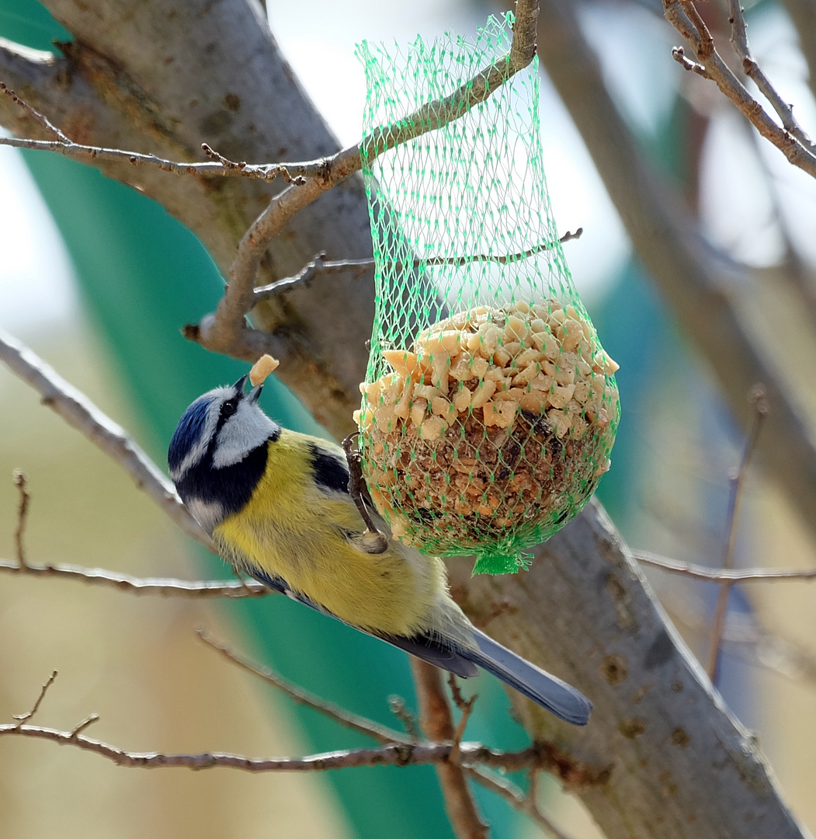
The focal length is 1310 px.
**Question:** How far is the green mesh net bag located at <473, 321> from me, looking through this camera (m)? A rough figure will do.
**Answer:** 0.27 meters

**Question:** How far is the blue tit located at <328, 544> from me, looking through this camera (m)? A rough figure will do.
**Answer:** 0.33 meters

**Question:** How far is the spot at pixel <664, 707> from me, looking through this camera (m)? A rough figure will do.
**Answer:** 0.32 meters

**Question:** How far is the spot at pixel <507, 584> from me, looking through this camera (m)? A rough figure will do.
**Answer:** 0.32 meters

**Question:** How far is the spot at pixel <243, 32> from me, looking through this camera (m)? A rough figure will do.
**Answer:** 0.31 meters

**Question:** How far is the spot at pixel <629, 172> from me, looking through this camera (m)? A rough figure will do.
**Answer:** 0.40 meters

